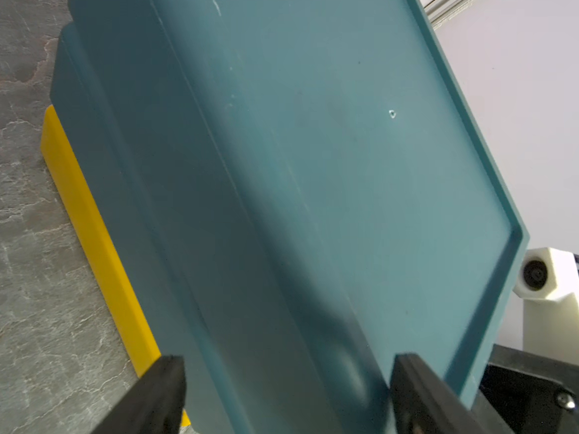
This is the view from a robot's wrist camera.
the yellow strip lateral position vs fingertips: 10.2cm left.
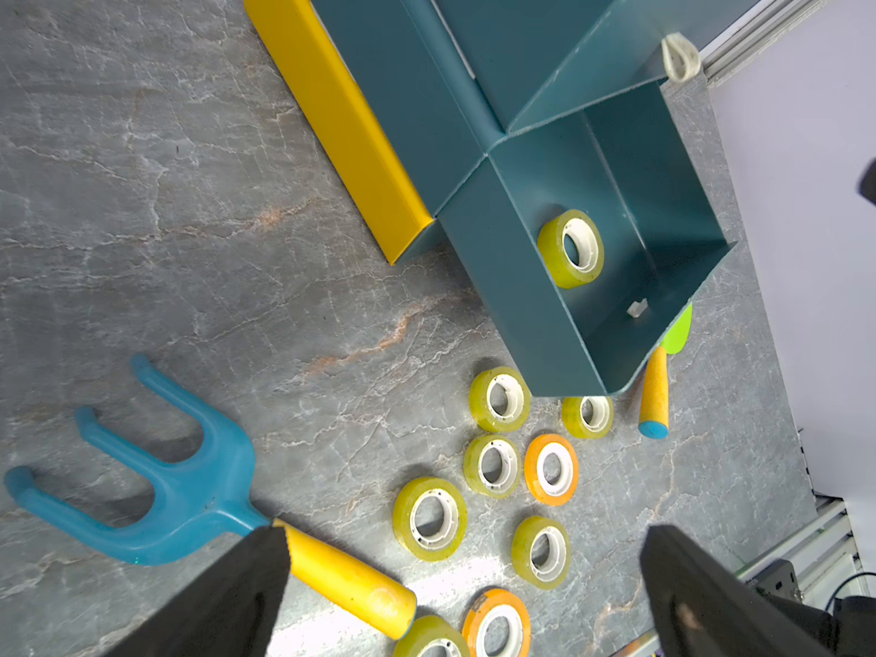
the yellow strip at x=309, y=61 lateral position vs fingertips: 9.4cm left.
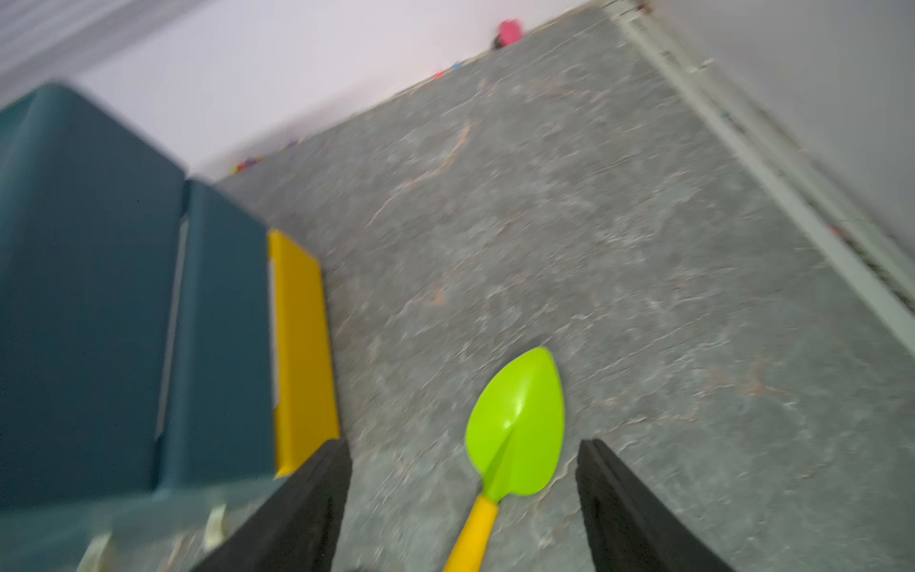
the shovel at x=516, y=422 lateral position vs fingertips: 4.4cm right.
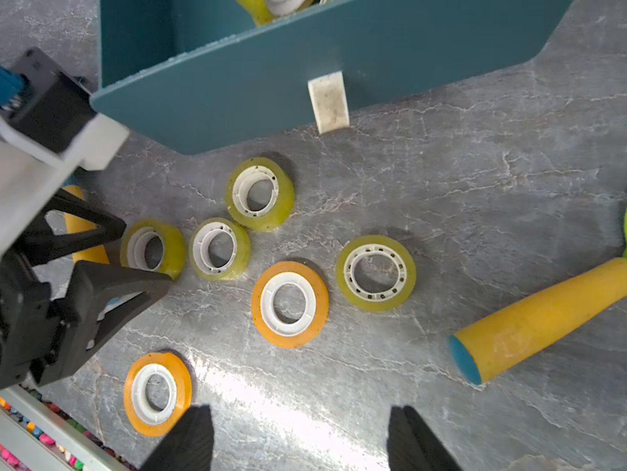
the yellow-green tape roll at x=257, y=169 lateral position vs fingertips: 2.9cm left.
